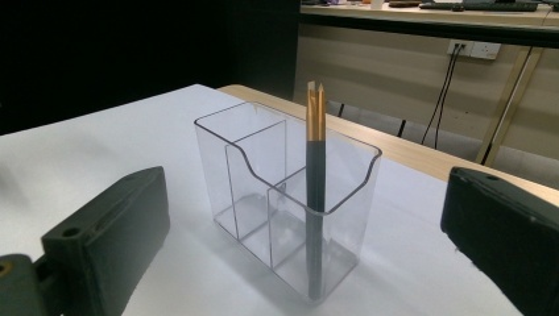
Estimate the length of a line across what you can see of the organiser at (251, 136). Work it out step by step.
Actual size ≈ 11.1 cm
Edge pixels: (253, 254), (303, 121)
Size in pixels = sqrt((303 - 253)^2 + (254 - 121)^2) = 142 px
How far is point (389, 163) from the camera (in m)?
0.34
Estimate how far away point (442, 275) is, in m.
0.21
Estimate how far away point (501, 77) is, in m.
1.12
